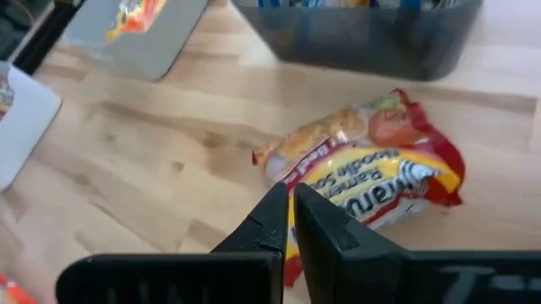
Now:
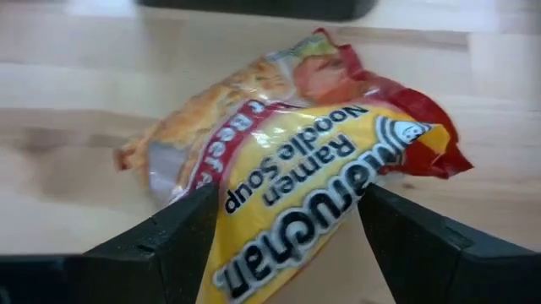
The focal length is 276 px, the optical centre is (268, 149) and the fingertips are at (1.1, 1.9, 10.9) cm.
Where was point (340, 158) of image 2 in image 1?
[371, 180]
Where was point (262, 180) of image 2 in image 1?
[324, 185]
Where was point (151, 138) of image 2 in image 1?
[273, 150]
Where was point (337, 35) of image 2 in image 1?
[414, 93]
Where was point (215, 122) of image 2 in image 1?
[309, 148]
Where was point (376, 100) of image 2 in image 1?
[422, 147]
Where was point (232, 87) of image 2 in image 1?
[324, 126]
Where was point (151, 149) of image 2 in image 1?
[271, 156]
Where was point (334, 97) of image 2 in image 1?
[392, 141]
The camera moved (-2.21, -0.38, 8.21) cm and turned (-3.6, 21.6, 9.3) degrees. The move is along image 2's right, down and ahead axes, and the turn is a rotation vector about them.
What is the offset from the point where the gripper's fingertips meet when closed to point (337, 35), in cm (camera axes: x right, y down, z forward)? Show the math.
Same point in image 1: (414, 93)
Lens distortion: small
With the camera's turn undone = (414, 93) rotated by (3.6, -21.6, -9.3) degrees = (289, 69)
Disparity in x = 289 - 337 = -48 px
Pixels from centre = 289 - 268 = 21 px
Depth = (focal length · move right - pixels from centre · move ahead) / disparity = (276 · (-2.21) - 21 · 8.21) / (-48) = (-609.96 - 172.41) / (-48) = -782.37 / (-48) = 16.3 cm
Right of the camera = (x - centre x) · depth / focal length = (337 - 268) · 16.3 / 276 = 4.1 cm
Down from the camera = (y - centre y) · depth / focal length = (35 - 149) · 16.3 / 276 = -6.7 cm
Offset = (right, down, depth) - fingertips = (4.1, -6.7, 16.3) - (1.1, 1.9, 10.9) = (3.0, -8.6, 5.4) cm
Between the fingers? no
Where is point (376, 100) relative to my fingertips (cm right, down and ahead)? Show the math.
Same point in image 1: (422, 147)
Lens distortion: small
With the camera's turn undone = (422, 147) rotated by (3.6, -21.6, -9.3) degrees = (302, 117)
Disparity in x = 302 - 376 = -74 px
Pixels from centre = 302 - 268 = 34 px
Depth = (focal length · move right - pixels from centre · move ahead) / disparity = (276 · (-2.21) - 34 · 8.21) / (-74) = (-609.96 - 279.14) / (-74) = -889.1 / (-74) = 12.0 cm
Right of the camera = (x - centre x) · depth / focal length = (376 - 268) · 12.0 / 276 = 4.7 cm
Down from the camera = (y - centre y) · depth / focal length = (100 - 149) · 12.0 / 276 = -2.1 cm
Offset = (right, down, depth) - fingertips = (4.7, -2.1, 12.0) - (1.1, 1.9, 10.9) = (3.6, -4.0, 1.1) cm
Between the fingers? no
